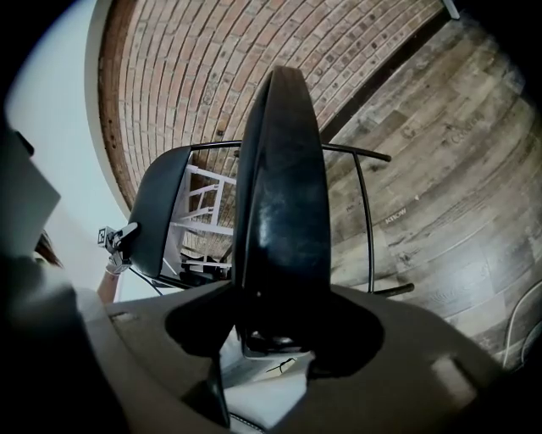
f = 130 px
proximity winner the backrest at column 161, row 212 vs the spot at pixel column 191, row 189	The backrest at column 161, row 212.
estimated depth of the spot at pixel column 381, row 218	40.7 cm.
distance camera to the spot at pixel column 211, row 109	50.1 cm.
